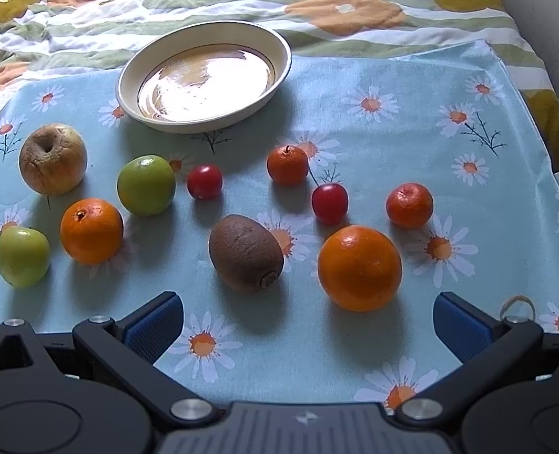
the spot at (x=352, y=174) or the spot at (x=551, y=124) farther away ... The spot at (x=551, y=124)
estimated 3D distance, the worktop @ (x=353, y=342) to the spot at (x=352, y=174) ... 16 cm
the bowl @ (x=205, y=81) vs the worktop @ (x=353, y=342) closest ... The worktop
